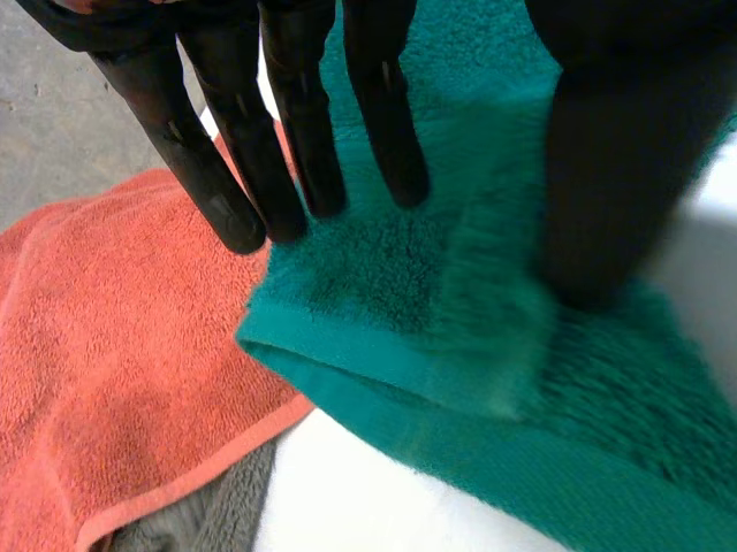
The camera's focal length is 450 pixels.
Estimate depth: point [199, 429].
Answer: Around 21.4 cm.
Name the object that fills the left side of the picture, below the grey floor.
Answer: It is an orange-red towel.
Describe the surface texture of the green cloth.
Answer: Fuzzy, looped terry pile
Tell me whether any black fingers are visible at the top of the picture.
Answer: Yes, black fingers reach down from the top of the picture.
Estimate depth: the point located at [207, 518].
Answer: About 19.5 cm from the camera.
